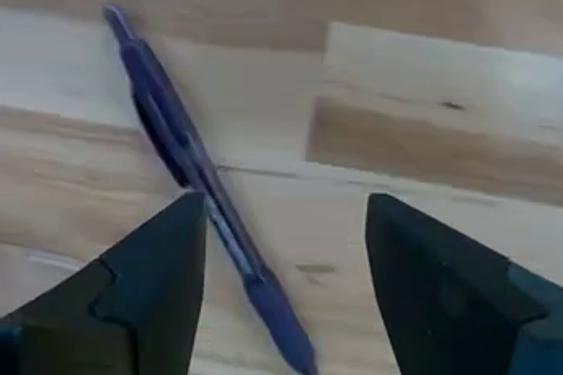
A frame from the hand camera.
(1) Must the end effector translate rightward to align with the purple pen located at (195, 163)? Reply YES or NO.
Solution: NO.
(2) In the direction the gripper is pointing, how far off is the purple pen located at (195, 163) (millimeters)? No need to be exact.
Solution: 63
